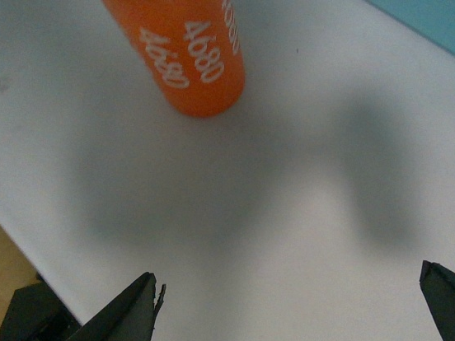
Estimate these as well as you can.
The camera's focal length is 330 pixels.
**Question:** gap between jaw tips and the orange cylinder? Measure in cm. Tell me briefly.
**Answer:** The distance from the fingertips to the orange cylinder is 9.3 cm.

